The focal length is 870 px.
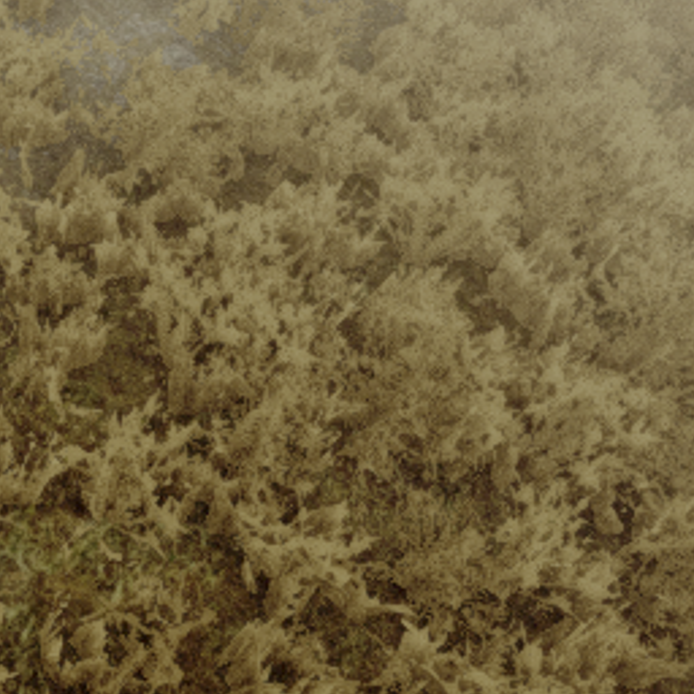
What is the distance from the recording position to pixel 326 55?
5.22 metres

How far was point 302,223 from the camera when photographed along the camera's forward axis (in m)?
4.60

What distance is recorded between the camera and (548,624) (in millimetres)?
4130

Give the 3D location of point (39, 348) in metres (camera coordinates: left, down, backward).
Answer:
(1.37, 0.01, -3.75)

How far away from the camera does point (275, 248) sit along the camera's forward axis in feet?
14.0

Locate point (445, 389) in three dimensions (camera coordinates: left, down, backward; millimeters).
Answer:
(-394, 147, -4013)

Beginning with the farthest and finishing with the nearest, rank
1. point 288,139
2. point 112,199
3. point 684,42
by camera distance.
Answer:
point 684,42 > point 288,139 > point 112,199

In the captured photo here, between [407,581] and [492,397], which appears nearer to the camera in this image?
[407,581]

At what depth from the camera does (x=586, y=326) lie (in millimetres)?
4830

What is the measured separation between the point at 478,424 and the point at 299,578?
1008 millimetres

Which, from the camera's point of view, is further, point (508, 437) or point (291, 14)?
point (291, 14)

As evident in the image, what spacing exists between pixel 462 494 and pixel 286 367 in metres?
0.98

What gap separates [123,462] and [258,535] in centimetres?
59

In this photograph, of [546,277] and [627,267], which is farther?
[627,267]

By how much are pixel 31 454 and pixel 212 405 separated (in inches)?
32.7

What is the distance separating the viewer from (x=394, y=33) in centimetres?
592

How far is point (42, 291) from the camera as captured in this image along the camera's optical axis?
391cm

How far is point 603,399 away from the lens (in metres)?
4.14

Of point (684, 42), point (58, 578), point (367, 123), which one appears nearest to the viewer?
point (58, 578)

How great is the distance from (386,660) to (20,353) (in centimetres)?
194

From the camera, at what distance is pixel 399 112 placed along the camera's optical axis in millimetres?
5425

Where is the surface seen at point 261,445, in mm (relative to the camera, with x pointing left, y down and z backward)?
(373, 382, -3696)

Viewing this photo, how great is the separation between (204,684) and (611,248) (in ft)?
11.3
